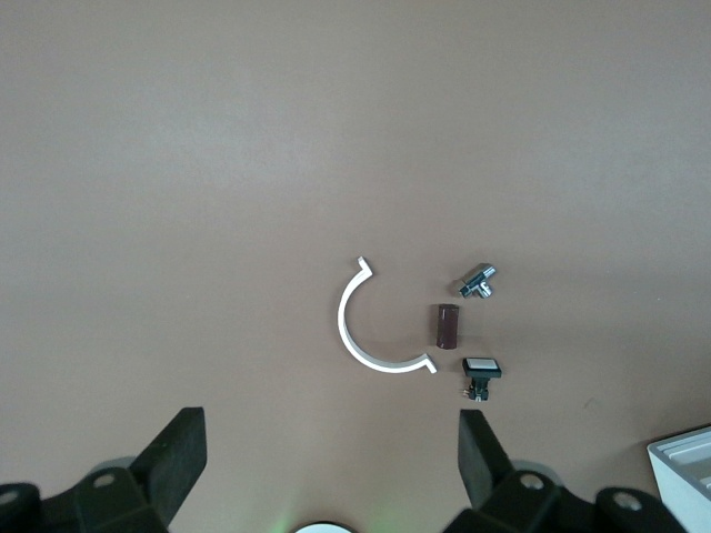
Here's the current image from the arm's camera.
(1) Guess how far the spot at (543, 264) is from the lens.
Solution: 62.0 centimeters
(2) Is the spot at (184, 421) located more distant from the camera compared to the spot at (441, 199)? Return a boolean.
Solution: False
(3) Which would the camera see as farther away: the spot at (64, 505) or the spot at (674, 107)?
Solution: The spot at (674, 107)
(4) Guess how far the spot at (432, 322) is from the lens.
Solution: 64.1 centimeters
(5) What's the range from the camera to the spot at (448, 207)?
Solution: 61.1 centimeters
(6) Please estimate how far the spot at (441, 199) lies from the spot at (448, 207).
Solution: 1.5 centimeters
